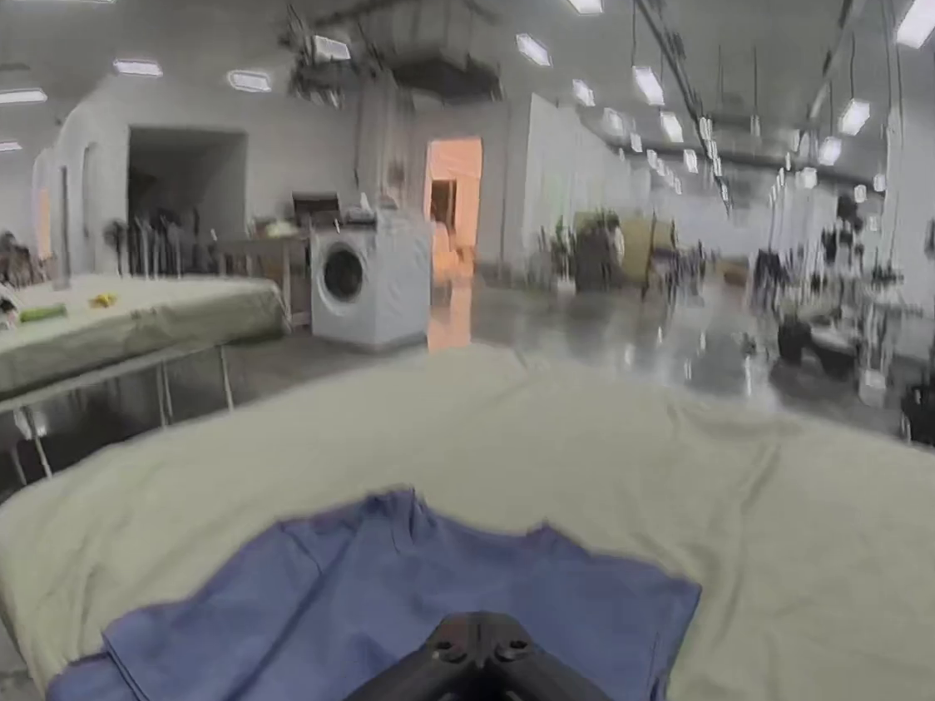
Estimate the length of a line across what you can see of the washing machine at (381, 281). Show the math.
Physical size ≈ 77.0 cm
Edge pixels: (312, 281), (430, 281)
Size in the image = 430 - 312 = 118 px
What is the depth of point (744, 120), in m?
5.699
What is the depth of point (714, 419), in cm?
84.2
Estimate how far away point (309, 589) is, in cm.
36.3
